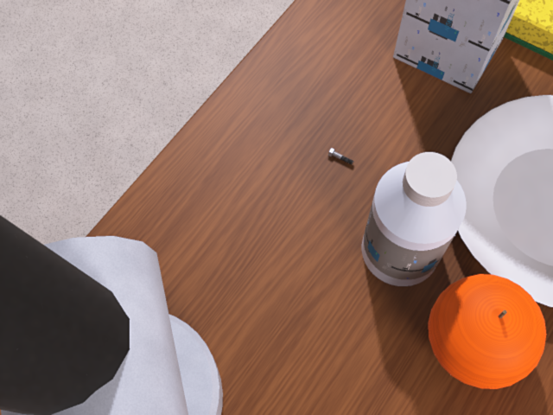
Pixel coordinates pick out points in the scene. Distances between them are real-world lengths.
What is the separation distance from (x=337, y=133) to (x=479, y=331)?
0.676ft

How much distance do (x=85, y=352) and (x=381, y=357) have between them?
0.858 ft

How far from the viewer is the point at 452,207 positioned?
0.426 m

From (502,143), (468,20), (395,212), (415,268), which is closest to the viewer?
(395,212)

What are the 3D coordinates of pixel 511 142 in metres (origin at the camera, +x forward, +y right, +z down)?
(0.547, 0.184, -0.051)

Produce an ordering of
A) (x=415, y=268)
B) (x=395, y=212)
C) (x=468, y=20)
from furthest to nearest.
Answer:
(x=468, y=20) > (x=415, y=268) > (x=395, y=212)

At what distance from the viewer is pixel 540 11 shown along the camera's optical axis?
0.572 metres

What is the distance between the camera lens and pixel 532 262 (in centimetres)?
50.9

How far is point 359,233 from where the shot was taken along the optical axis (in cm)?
52.6

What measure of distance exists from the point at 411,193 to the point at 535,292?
5.58 inches

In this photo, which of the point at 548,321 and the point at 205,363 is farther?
the point at 548,321

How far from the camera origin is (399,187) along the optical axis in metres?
0.426

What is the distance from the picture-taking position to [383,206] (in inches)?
17.19

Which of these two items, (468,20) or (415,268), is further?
(468,20)

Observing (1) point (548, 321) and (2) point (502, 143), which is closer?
(1) point (548, 321)

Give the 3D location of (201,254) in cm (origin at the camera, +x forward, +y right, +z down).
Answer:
(52.1, -5.6, 3.5)

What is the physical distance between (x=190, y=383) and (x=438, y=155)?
0.211m

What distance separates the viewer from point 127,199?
0.541 metres

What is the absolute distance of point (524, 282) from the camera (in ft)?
1.611

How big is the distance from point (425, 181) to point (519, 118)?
182mm

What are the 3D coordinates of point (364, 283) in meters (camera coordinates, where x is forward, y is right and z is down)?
(0.510, 0.064, 0.055)

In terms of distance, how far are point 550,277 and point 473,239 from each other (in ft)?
0.202

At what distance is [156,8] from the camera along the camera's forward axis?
1.482 meters
